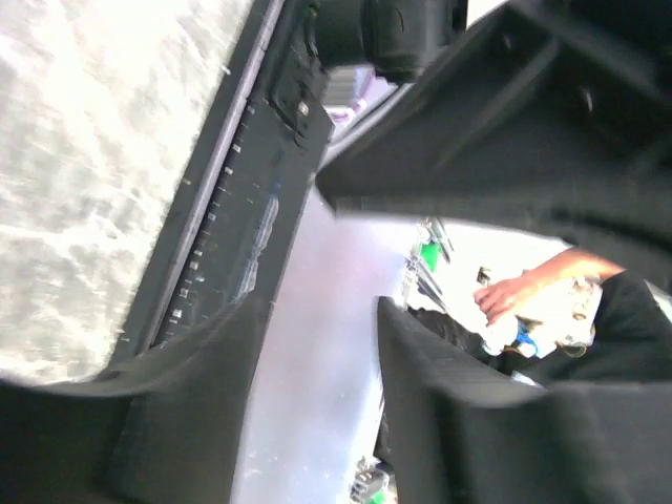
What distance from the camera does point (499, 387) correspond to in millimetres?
67

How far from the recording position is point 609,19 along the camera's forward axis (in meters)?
0.109

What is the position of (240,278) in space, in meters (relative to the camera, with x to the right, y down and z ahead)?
(-0.084, 0.022, 0.369)

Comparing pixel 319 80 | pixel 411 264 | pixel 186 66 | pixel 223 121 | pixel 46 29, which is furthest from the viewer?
pixel 411 264

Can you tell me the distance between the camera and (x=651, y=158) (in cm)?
10.4

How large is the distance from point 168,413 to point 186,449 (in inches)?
0.54

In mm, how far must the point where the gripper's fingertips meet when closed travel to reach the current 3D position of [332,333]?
409

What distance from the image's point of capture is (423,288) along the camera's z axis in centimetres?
88.4

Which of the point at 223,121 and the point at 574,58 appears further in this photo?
the point at 223,121

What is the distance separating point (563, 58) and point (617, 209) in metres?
0.044

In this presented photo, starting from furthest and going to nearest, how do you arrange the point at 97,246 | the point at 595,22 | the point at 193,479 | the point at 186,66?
the point at 186,66 → the point at 97,246 → the point at 595,22 → the point at 193,479

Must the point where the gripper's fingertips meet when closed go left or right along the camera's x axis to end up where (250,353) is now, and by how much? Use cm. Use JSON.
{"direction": "left", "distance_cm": 2.1}

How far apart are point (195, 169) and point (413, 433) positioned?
10.92 inches

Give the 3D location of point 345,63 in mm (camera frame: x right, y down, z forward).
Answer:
(11, -186, 398)

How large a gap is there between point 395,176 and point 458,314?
1013 mm

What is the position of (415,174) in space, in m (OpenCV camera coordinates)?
(0.024, -0.024, 0.122)

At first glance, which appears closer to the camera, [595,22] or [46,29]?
[595,22]

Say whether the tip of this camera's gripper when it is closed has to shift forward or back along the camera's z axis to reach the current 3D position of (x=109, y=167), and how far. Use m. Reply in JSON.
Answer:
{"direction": "forward", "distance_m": 0.101}

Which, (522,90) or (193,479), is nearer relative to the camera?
(193,479)

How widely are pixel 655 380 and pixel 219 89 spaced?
0.993 meters

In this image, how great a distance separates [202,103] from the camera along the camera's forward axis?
30.5cm

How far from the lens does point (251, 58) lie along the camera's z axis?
34.7cm

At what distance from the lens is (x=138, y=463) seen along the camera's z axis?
6.2cm

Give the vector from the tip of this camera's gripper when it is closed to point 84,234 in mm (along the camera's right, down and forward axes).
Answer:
(-143, -30, 93)

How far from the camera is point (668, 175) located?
0.101 metres

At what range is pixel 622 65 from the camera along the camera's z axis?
0.104 m

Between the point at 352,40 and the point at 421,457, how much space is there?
0.378m
